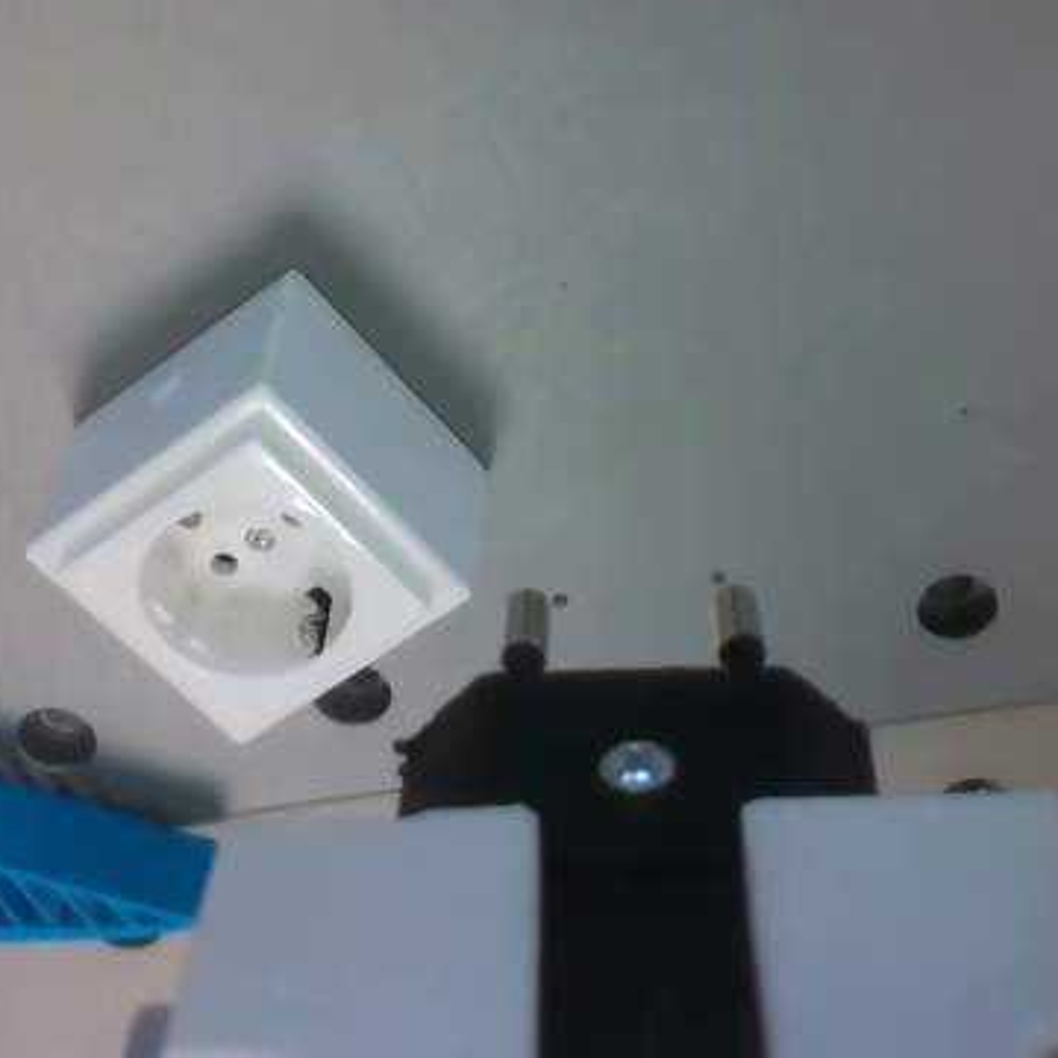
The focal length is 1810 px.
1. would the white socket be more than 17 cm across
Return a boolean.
false
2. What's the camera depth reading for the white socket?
From the viewpoint of this photo, the white socket is 35.0 cm away.
